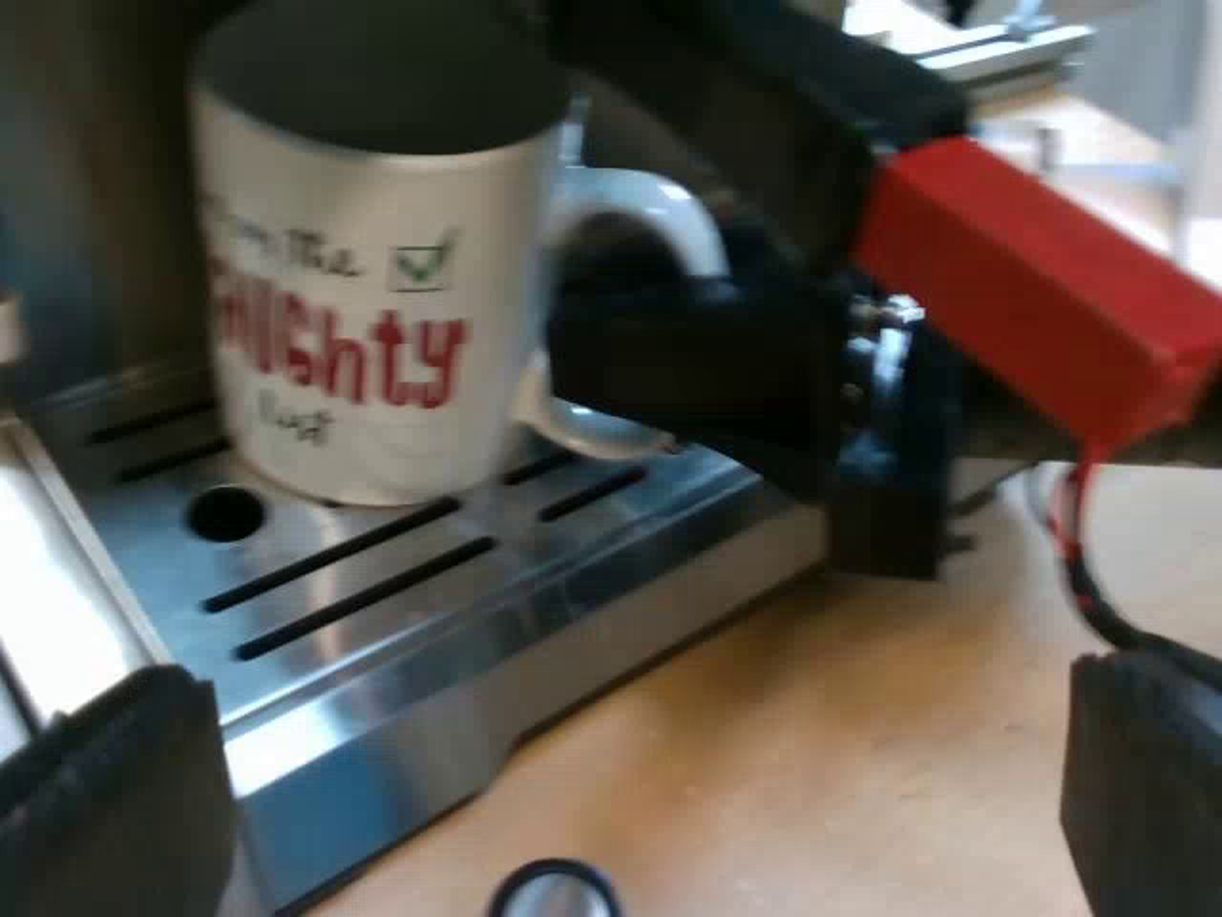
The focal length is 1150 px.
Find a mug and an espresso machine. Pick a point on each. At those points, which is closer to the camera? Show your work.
Mug: at (384, 228), depth ≈ 22.8 cm
Espresso machine: at (379, 650), depth ≈ 25.3 cm
Comparison: 22.8 < 25.3
Closer: mug
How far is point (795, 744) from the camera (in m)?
0.321
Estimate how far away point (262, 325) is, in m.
0.250
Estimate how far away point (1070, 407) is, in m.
0.140
